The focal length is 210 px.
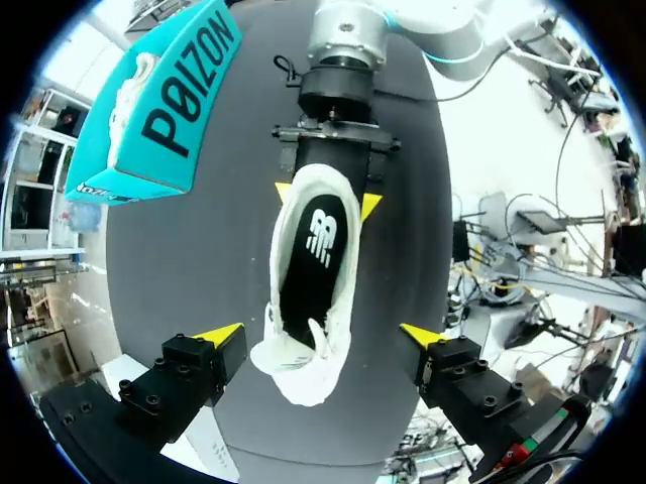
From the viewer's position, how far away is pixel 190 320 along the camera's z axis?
291mm

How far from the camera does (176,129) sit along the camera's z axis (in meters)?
0.22

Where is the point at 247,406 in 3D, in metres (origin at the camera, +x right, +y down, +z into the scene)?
(-0.137, 0.289, 0.288)

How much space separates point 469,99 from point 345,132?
5.101 feet

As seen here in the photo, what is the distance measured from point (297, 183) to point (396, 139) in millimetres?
129

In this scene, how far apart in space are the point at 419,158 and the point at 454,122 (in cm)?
118.1

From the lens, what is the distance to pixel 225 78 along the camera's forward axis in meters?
0.28

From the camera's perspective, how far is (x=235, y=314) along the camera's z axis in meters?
0.28

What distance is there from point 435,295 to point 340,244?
159 millimetres

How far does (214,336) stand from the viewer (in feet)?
0.27

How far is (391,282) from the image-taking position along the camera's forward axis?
26.9cm

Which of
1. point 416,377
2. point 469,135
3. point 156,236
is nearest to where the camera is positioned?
point 416,377

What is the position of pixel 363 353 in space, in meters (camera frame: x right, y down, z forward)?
(0.057, 0.151, 0.273)

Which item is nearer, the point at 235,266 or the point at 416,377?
the point at 416,377

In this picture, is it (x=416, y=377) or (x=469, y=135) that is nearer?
(x=416, y=377)

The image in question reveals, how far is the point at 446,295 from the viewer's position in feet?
0.87

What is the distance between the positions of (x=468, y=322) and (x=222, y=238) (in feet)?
3.55

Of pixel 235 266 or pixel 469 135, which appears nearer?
pixel 235 266

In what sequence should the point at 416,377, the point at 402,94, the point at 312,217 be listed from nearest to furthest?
the point at 416,377, the point at 312,217, the point at 402,94

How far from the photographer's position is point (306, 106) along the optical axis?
0.17 m

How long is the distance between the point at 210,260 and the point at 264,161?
16.5 cm

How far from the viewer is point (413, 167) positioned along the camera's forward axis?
26.4cm

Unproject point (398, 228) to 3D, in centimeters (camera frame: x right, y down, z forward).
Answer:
(9.8, -2.5, 26.7)
